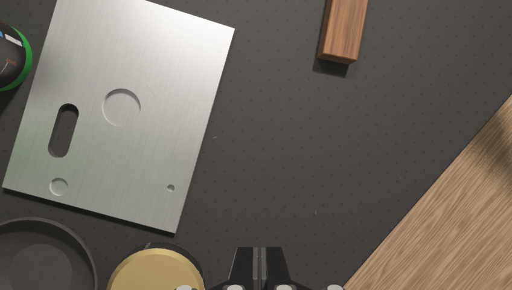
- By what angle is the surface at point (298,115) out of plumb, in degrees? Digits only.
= 90
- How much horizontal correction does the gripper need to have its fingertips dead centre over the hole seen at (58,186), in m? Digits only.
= 0.150
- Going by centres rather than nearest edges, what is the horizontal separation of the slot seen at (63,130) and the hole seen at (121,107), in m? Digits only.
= 0.054
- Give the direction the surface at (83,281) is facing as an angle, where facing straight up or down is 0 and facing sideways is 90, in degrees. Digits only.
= 35
